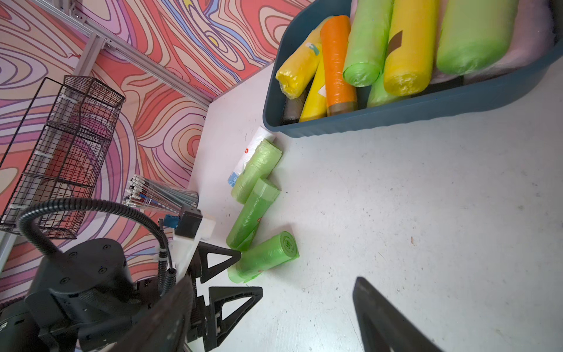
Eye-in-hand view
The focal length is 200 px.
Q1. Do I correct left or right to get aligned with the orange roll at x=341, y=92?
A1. Right

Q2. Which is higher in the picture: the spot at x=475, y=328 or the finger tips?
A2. The finger tips

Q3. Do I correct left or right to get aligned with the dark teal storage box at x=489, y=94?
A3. Right

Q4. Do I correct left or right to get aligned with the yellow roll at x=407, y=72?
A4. Right

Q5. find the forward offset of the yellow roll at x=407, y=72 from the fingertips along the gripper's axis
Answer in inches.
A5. 6.7 inches

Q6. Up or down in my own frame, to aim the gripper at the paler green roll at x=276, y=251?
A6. Down

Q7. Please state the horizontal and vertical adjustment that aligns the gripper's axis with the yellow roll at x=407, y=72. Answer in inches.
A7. Right by 5.6 inches, up by 3.4 inches

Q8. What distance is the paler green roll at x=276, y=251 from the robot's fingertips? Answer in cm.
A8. 23.6 centimetres

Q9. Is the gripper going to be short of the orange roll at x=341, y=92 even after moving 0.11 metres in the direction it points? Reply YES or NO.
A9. YES

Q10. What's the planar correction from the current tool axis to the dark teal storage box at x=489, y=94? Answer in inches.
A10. Right by 7.7 inches, up by 2.7 inches

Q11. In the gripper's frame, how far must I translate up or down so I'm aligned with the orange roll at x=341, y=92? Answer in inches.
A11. Up by 2.4 inches

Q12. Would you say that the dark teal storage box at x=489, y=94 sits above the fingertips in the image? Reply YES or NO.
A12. YES

